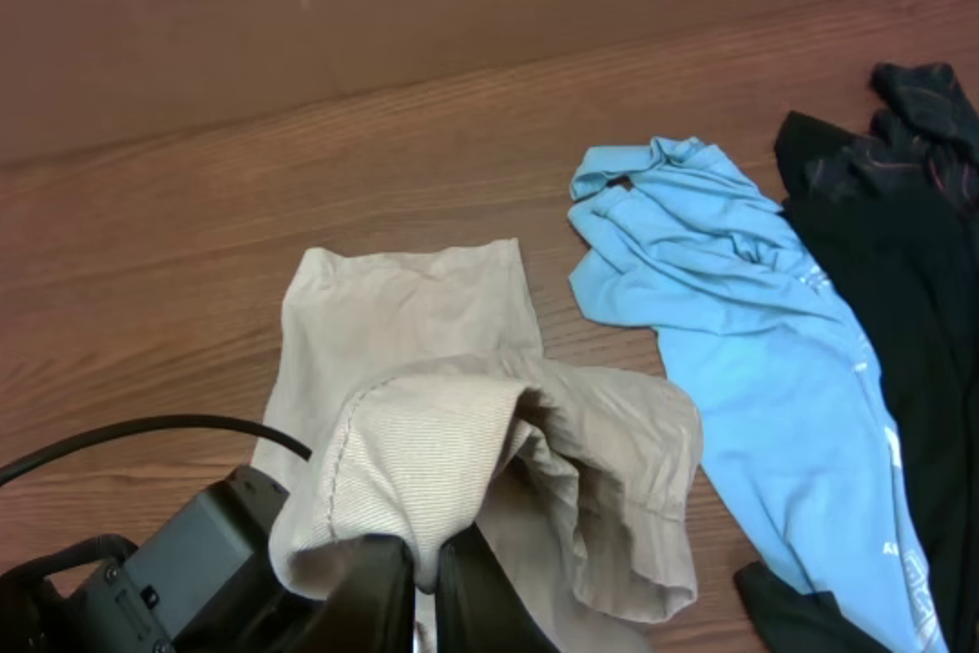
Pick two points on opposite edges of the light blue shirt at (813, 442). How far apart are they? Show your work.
True size ≈ 41.8 cm
Opposite edges: (599, 147), (933, 606)
Size in pixels = sqrt((933 - 599)^2 + (606 - 147)^2) = 568 px
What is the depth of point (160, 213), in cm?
63.9
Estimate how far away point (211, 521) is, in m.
0.232
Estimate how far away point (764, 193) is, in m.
0.519
